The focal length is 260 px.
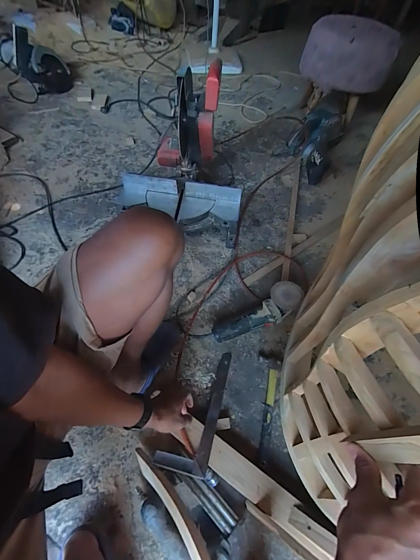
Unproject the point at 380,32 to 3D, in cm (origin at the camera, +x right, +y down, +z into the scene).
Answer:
(69.7, -101.5, 105.1)

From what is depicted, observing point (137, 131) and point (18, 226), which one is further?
point (137, 131)

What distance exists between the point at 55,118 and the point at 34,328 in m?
1.47

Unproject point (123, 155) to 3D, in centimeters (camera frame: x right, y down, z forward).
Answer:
(-40.9, -58.8, 121.4)

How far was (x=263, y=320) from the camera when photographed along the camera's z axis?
751 millimetres

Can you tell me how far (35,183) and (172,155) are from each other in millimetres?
587

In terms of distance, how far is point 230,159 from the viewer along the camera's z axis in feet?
4.11

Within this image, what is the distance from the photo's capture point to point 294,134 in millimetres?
1249

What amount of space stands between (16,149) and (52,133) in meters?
0.19

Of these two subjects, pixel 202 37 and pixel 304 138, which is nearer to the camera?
pixel 304 138

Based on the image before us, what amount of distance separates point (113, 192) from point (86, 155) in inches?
12.20

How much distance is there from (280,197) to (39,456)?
1.11 meters

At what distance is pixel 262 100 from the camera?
5.153 ft

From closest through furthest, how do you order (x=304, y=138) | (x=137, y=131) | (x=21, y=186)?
(x=21, y=186) → (x=304, y=138) → (x=137, y=131)

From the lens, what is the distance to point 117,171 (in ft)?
3.75

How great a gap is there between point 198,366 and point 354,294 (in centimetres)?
48.2

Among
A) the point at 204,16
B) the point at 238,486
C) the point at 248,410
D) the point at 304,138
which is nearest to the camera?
the point at 238,486

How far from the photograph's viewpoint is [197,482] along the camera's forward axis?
56.3 centimetres

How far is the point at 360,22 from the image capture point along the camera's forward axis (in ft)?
3.47

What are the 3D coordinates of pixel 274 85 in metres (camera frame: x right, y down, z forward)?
(0.395, -1.192, 1.571)

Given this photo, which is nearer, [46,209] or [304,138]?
[46,209]

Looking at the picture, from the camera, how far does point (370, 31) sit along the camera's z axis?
1.06m

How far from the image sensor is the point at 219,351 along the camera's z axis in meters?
0.75
